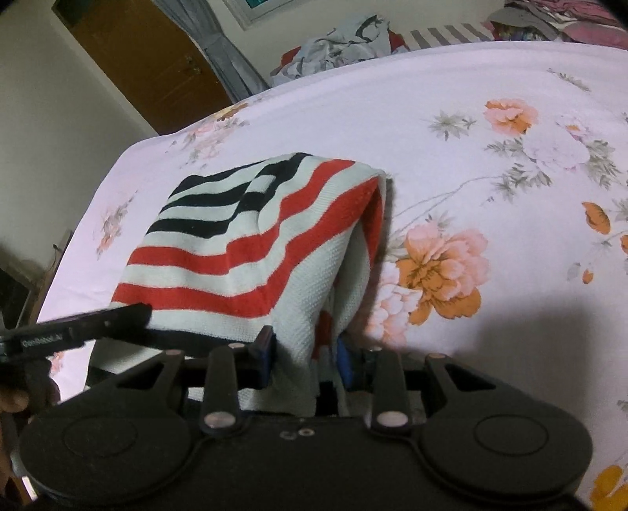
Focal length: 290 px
What is the true 3D distance from the surface at [97, 96] to the surface at [70, 230] (m)?
1.18 m
What's the distance between the surface at [549, 289] and the surface at [488, 236] (m)?
0.05 m
Depth to the surface at [111, 282], please. Answer in m.
0.30 m
Find the real distance, not the image one, between the surface at [174, 80] and the surface at [111, 282]. Answer in m.
2.10 m
Which one's further back, the surface at [488, 236] or the surface at [97, 96]?
the surface at [97, 96]
Depth of the surface at [70, 230] from the viewer (m)?
1.51 m
Of the surface at [549, 289] and the surface at [186, 46], which is a longer way from the camera?
the surface at [186, 46]
Estimate how far from the lens the surface at [174, 80] is. Answer in m.
1.66 m
